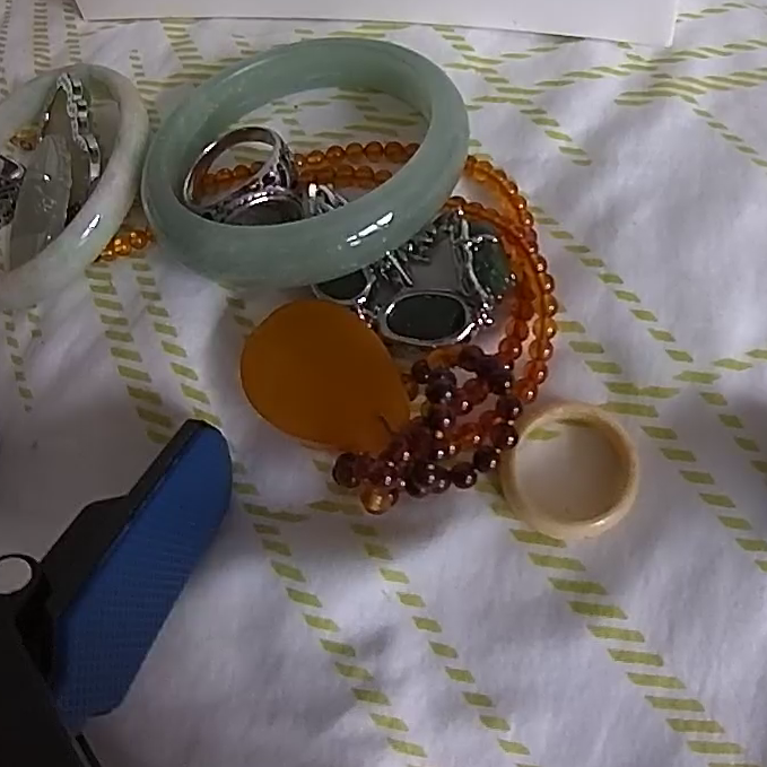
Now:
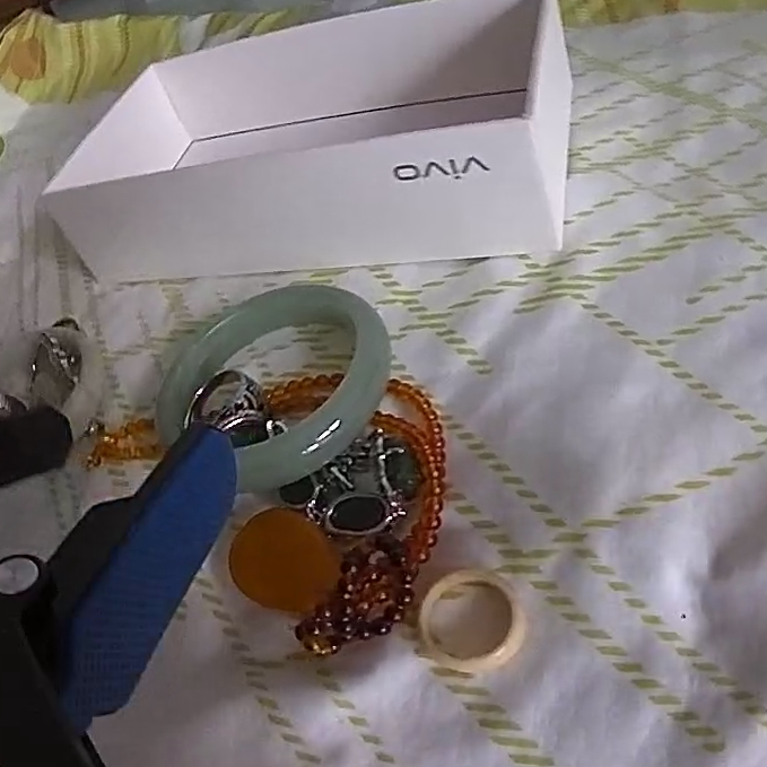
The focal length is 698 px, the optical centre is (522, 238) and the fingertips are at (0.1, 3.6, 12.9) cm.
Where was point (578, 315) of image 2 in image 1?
[691, 120]
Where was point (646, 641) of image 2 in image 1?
out of view
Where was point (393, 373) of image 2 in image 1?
[469, 149]
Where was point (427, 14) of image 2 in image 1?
out of view
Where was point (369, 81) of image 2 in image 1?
out of view
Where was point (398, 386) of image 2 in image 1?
[476, 165]
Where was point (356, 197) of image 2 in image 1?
out of view
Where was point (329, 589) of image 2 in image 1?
[407, 419]
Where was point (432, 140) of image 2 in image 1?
out of view
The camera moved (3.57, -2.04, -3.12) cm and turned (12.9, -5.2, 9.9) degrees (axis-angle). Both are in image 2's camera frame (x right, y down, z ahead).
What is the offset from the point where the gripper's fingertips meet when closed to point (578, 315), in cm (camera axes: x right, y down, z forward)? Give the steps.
In image 1: (691, 120)
Lens distortion: small
Without the rotation = (691, 120) rotated by (-12.9, 5.2, -9.9) degrees = (746, 244)
Shift in x = 746 - 578 = 168 px
Pixels from centre = 746 - 522 = 224 px
Depth = (focal length · move right - pixels from centre · move ahead) / shift = (698 · 3.57 - 224 · (-3.12)) / 168 = (2491.86 - (-698.88)) / 168 = 3190.74 / 168 = 19.0 cm
Right of the camera = (x - centre x) · depth / focal length = (578 - 522) · 19.0 / 698 = 1.5 cm
Down from the camera = (y - centre y) · depth / focal length = (315 - 238) · 19.0 / 698 = 2.1 cm
From the fingertips = (right, down, depth) - fingertips = (1.5, 2.1, 19.0) - (0.1, 3.6, 12.9) = (1.4, -1.5, 6.1) cm
Between the fingers? no
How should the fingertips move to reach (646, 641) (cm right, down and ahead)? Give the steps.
In image 1: out of view, so can't triangulate
Depth by eye ≈ 11.9 cm
Right of the camera ≈ 2.4 cm
Down from the camera ≈ 7.9 cm
From the fingertips = (right, down, depth) - fingertips = (2.4, 7.9, 11.9) - (0.1, 3.6, 12.9) = (2.3, 4.3, -1.0) cm
Between the fingers? no
